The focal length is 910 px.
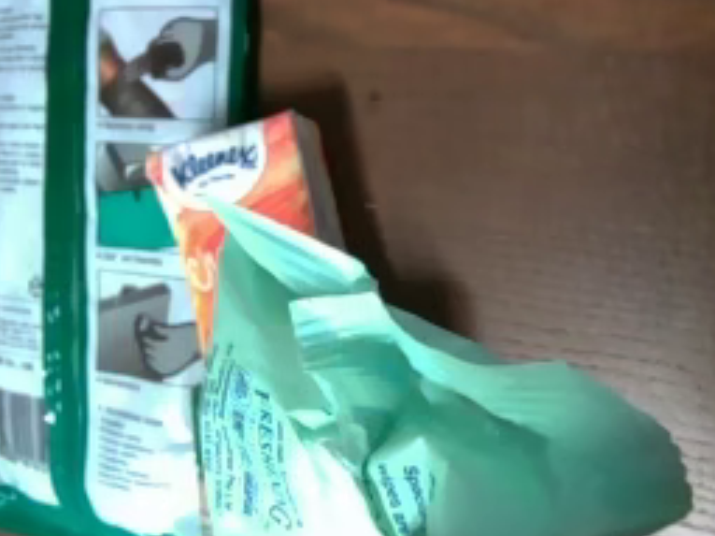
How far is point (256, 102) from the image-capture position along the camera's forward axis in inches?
12.89

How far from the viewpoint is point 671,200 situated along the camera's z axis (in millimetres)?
251

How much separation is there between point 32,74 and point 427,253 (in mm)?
174

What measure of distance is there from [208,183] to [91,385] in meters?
0.112

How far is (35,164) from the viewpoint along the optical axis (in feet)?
1.200

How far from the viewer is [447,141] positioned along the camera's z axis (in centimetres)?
28.9

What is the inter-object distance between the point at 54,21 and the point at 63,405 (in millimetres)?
146

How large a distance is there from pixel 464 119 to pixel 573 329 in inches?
2.91

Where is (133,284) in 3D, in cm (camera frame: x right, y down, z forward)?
(-8.1, 0.6, 34.9)

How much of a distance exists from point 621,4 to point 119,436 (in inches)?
9.34

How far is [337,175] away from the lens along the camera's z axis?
312 millimetres

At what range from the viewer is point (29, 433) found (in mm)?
381

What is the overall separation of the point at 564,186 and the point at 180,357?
15.4 centimetres

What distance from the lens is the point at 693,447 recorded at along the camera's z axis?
0.253 meters

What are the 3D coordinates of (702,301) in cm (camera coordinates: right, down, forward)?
(9.8, 1.0, 24.9)

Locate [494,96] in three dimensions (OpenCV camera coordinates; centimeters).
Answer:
(4.3, -5.3, 27.8)

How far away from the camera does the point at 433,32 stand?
0.288 meters

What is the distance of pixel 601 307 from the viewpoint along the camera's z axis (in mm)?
265
